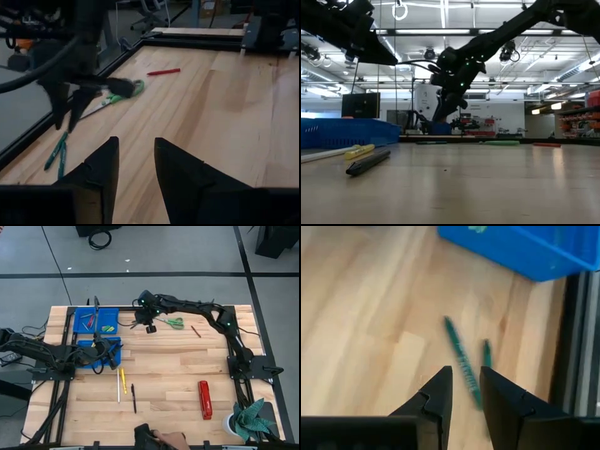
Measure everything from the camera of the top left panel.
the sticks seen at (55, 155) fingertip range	29.0 centimeters
